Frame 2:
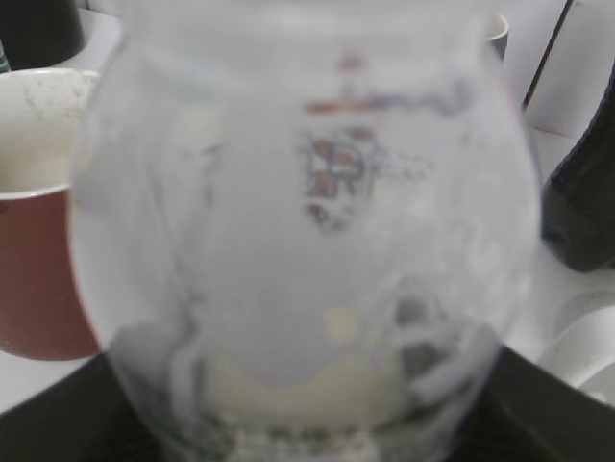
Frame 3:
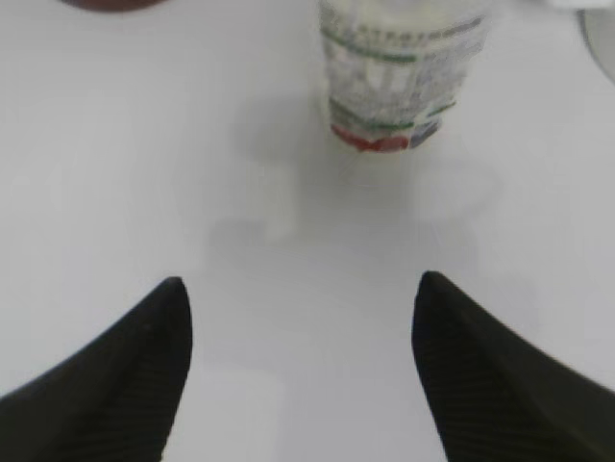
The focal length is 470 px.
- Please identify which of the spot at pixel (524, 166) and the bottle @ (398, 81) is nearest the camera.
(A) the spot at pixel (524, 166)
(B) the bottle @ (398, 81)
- B
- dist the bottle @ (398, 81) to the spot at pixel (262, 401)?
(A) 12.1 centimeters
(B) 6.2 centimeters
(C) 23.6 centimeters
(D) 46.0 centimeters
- A
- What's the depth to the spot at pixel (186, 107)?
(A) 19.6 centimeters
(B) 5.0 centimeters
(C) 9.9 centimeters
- A
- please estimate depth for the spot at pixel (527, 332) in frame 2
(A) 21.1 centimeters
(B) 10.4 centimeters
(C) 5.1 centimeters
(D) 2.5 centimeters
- A
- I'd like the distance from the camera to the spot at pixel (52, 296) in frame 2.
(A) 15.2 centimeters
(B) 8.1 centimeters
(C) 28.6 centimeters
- A
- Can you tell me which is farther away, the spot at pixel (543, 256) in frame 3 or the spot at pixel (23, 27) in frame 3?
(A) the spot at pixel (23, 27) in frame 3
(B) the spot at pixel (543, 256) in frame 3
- A
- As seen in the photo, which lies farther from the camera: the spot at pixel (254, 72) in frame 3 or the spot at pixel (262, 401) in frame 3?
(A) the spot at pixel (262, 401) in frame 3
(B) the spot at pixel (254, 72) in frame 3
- B
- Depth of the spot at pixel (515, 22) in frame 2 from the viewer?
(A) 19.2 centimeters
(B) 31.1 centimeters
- B
